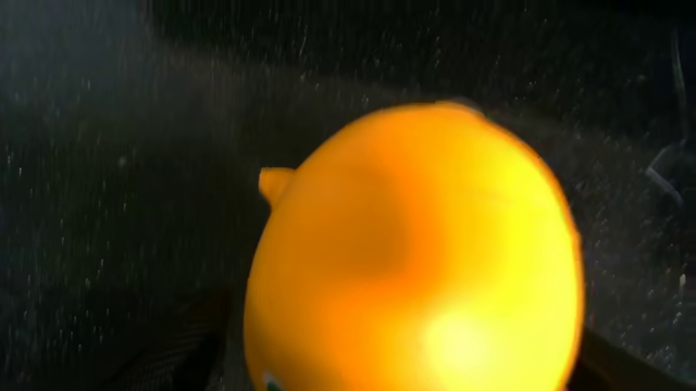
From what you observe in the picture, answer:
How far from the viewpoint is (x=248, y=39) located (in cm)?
21.8

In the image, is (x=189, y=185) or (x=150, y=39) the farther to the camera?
(x=150, y=39)

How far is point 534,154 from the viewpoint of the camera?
200 mm

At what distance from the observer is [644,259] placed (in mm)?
184

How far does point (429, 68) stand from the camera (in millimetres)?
213

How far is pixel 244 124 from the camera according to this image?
0.202m

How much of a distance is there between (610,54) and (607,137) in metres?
0.057

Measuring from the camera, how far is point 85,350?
167mm

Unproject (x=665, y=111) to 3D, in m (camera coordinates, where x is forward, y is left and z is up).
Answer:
(0.208, -0.193, 0.051)

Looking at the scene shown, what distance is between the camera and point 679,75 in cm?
21.4

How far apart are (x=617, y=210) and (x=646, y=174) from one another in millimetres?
30

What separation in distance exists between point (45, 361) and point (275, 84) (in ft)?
0.597

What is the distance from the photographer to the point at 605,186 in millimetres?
195

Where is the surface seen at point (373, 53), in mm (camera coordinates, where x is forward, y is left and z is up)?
(216, -20, 87)

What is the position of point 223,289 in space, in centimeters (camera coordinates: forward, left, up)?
(17.5, 5.8, -4.6)

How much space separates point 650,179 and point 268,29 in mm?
241

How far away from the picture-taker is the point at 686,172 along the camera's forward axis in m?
0.198

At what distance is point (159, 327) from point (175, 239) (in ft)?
0.142

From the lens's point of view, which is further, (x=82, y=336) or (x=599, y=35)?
(x=599, y=35)

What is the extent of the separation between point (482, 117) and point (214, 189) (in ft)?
0.516
